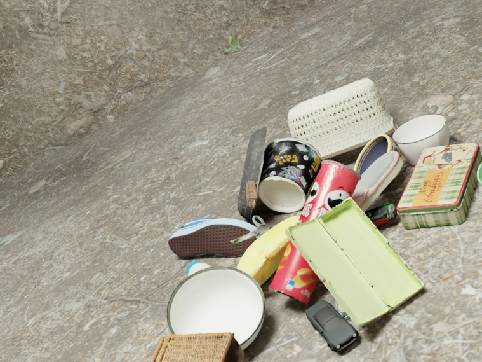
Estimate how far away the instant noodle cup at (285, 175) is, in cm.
123.8
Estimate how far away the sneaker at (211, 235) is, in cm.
121.9
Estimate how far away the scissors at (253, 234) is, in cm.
110.3
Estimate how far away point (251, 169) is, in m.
1.160
